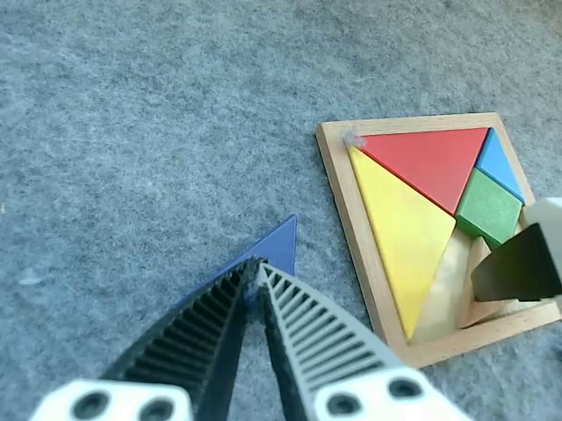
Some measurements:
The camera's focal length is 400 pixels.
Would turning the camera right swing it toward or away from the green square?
toward

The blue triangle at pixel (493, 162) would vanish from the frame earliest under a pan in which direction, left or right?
left

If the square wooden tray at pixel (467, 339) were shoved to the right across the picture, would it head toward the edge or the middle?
the edge

